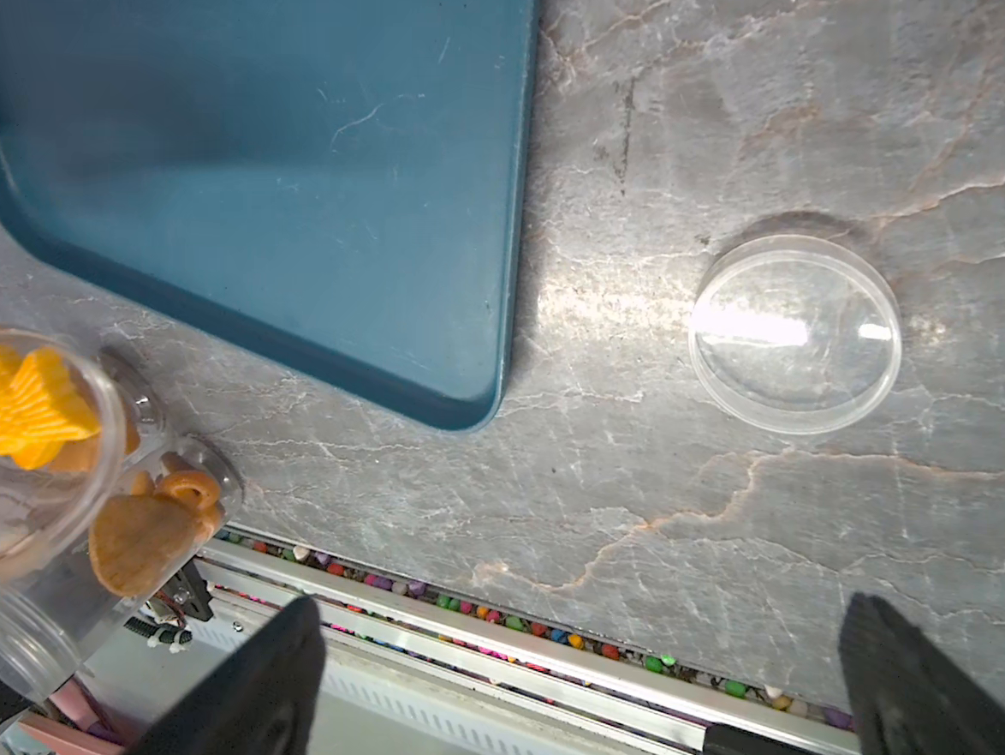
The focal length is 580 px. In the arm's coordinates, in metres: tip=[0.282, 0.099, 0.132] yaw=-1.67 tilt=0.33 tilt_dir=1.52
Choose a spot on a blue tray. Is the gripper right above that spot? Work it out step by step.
Blue tray: at (219, 5)
Spot straight below the gripper: (698, 307)
Gap right in the image ~ -0.188 m
Gap up in the image ~ 0.082 m
Image right, in the arm's axes = (cos(yaw), sin(yaw)) = (cos(-1.67), sin(-1.67)) = (-0.099, -0.995)
Image up, in the arm's axes = (-sin(yaw), cos(yaw)) = (0.995, -0.099)
Move = gap right * image right + gap up * image up = -0.188 * (-0.099, -0.995) + 0.082 * (0.995, -0.099) = (0.100, 0.179) m
Goal = tip + move = (0.282, 0.099) + (0.100, 0.179) = (0.382, 0.278) m
Distance to move = sqrt(0.100**2 + 0.179**2) = 0.205 m
Lined up (within 0.02 m)? 0.205 >= 0.02, so no
